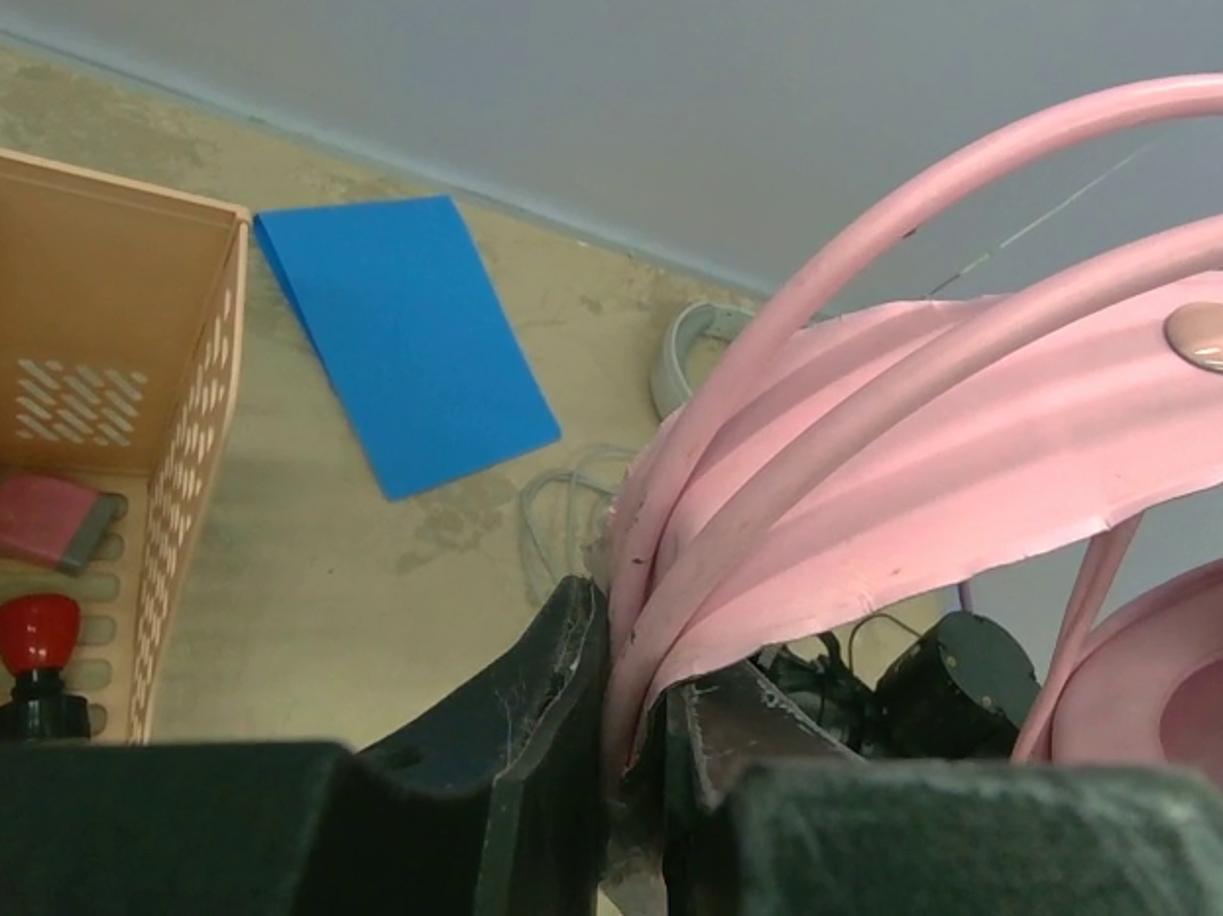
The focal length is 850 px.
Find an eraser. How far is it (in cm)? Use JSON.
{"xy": [44, 514], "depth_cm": 44.0}
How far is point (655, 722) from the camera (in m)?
0.083
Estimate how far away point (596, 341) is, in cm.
75.7
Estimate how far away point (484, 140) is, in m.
0.708
